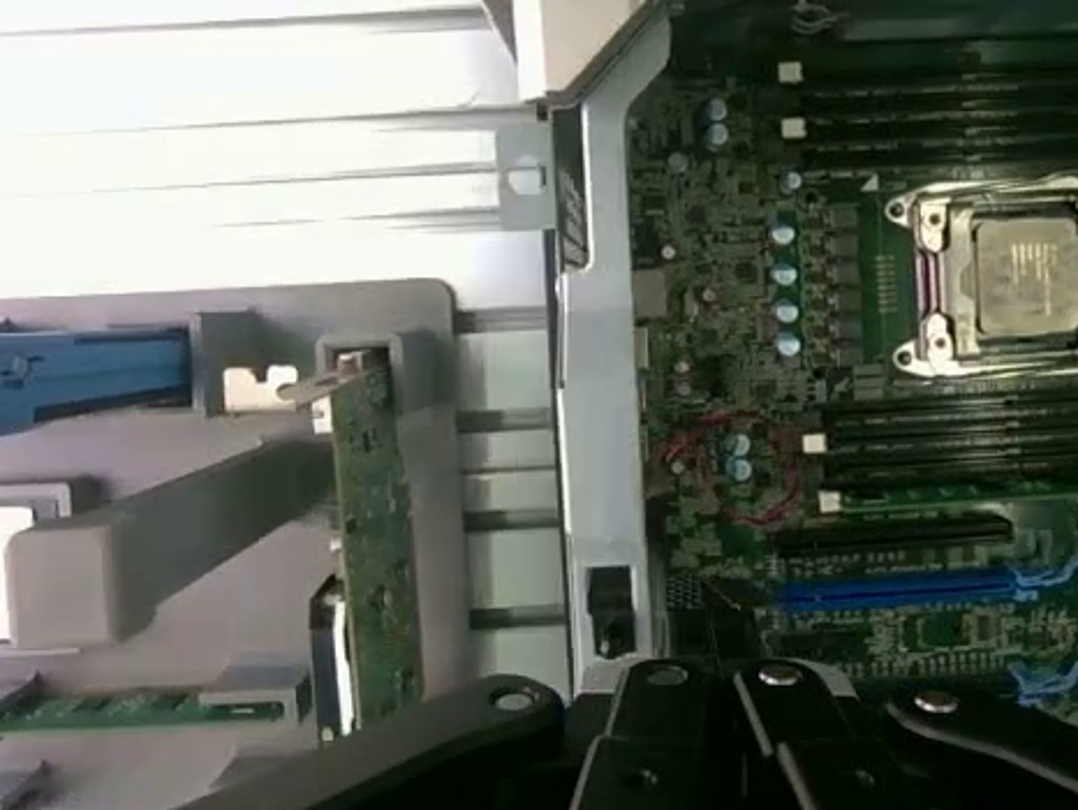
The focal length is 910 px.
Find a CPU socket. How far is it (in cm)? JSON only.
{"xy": [1023, 274], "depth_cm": 34.0}
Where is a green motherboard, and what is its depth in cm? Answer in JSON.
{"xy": [1049, 521], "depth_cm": 35.0}
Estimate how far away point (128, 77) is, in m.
0.36
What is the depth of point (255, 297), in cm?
35.5
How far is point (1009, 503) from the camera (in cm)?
34.7
